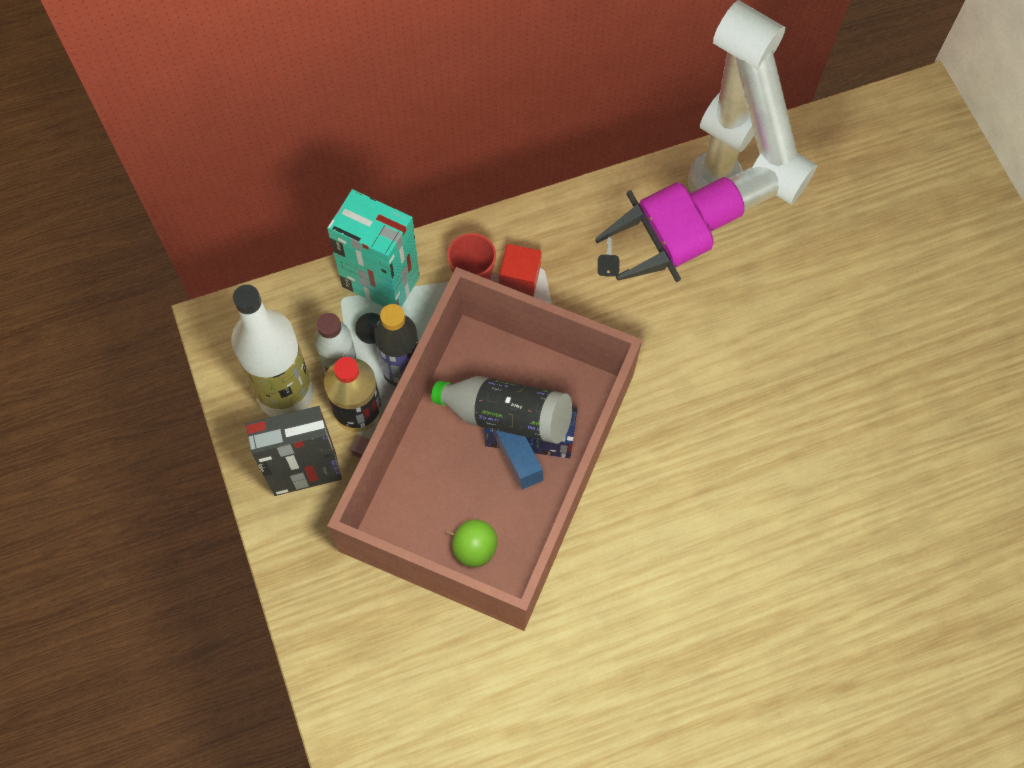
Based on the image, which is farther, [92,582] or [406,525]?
[92,582]

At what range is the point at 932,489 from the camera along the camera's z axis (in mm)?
1743

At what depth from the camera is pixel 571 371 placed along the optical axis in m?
1.80

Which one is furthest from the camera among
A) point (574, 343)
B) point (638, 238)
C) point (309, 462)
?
point (638, 238)

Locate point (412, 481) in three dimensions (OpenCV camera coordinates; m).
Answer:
(-0.131, 0.128, 1.737)

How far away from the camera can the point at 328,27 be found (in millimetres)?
1828

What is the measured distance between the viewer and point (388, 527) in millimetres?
1714

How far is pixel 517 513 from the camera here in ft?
5.65

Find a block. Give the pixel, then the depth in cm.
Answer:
(520, 458), 164.4 cm

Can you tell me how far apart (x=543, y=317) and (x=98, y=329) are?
121.9 cm

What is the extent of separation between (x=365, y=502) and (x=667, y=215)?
1.725ft

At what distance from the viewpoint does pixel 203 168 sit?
6.630ft

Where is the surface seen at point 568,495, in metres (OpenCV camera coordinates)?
(0.069, 0.136, 1.610)

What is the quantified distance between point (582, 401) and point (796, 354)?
30.4 centimetres

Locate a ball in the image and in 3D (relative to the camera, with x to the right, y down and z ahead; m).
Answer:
[367, 327], at (-0.194, -0.076, 1.778)

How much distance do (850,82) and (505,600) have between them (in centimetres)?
171.7

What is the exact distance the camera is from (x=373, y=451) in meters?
1.63

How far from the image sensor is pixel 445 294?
5.610ft
